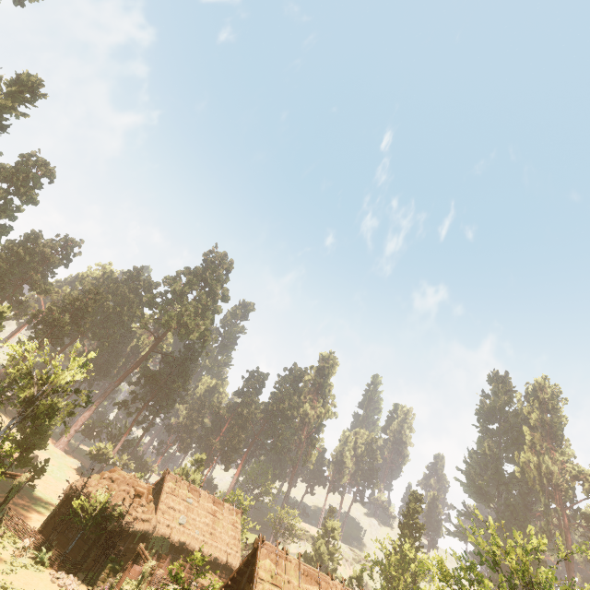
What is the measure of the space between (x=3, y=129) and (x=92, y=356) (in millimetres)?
32666

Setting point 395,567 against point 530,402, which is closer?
point 395,567

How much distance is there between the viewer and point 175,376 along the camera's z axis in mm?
68562

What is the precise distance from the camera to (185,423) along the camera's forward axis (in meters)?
73.1

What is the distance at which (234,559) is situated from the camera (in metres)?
34.7

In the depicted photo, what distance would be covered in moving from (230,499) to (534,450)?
7002cm

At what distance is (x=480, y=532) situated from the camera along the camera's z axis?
985 inches

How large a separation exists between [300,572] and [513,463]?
84.1m

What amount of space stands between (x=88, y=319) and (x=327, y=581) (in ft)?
190

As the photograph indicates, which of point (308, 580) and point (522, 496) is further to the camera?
point (522, 496)

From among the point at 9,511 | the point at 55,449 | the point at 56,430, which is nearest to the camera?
the point at 9,511

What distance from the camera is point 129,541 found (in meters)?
27.4

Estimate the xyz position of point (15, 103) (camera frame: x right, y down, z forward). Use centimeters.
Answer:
(-3548, -2426, 3741)

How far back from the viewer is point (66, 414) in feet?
108

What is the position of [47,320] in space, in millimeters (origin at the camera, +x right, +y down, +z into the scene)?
(-45309, 4641, 54000)

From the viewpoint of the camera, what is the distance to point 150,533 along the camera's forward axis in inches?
1133

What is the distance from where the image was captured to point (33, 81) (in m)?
39.3

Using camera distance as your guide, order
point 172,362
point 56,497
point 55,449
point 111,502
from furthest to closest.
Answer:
1. point 172,362
2. point 55,449
3. point 56,497
4. point 111,502

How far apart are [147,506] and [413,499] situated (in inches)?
1846

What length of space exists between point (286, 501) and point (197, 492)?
50.2m

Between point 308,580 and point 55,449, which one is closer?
point 308,580

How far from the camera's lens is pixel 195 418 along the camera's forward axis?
74000mm

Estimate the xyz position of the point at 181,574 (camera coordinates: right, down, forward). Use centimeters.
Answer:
(-742, 1823, 1922)
